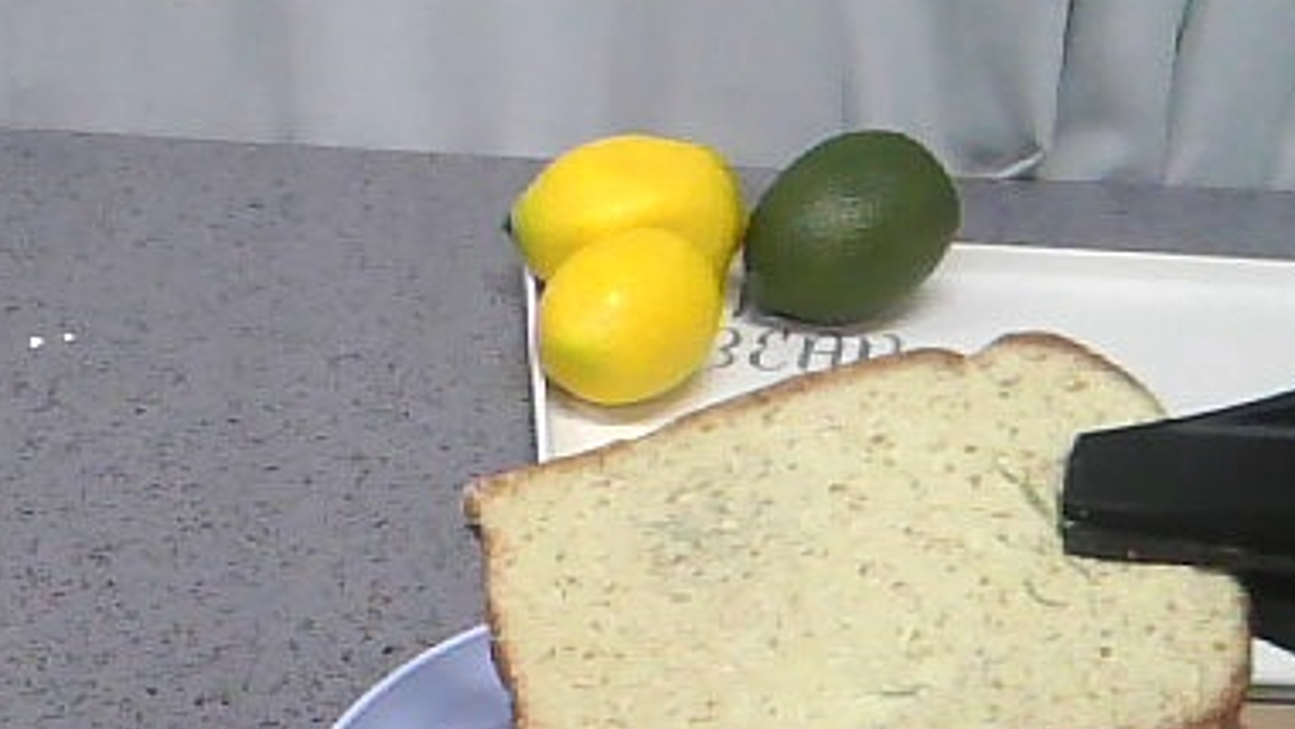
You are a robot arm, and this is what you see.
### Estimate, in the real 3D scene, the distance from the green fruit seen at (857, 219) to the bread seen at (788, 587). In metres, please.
0.320 metres.

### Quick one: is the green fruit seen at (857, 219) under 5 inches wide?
Yes.

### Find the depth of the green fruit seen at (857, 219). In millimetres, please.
606 millimetres.

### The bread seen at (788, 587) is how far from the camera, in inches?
12.8 inches.

